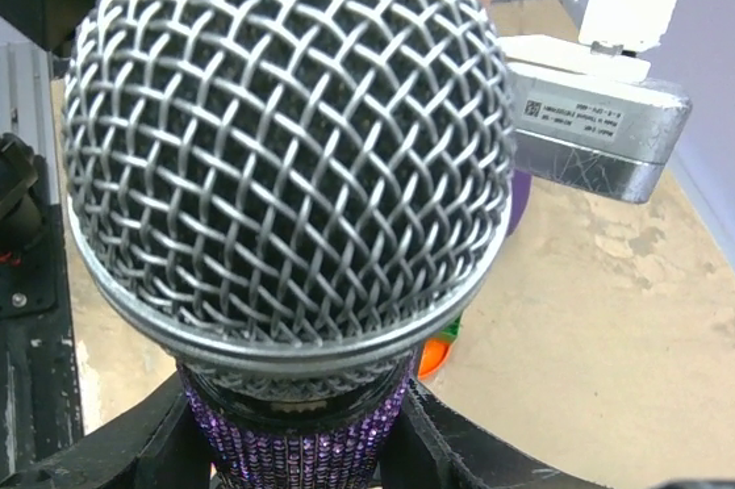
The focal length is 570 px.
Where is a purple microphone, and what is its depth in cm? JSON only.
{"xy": [289, 129], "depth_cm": 5.5}
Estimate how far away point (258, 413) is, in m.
0.087
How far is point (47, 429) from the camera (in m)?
0.535
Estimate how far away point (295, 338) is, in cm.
6.5
